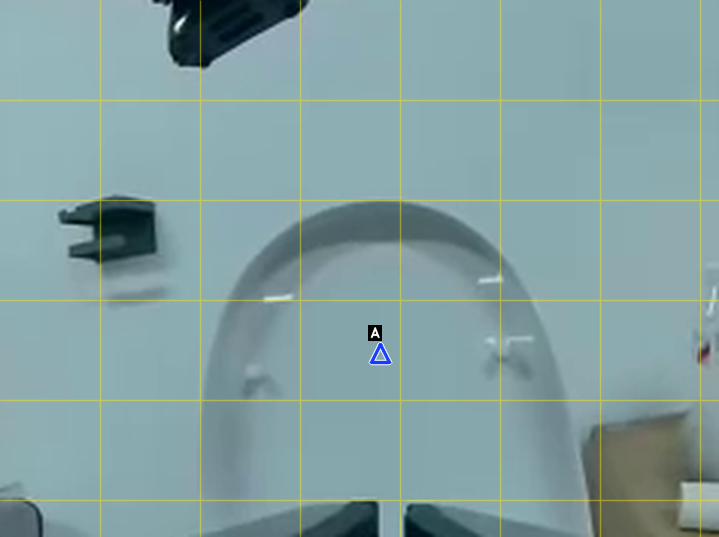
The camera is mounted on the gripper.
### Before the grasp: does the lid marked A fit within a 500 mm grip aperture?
Yes

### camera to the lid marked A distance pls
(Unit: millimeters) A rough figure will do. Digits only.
457

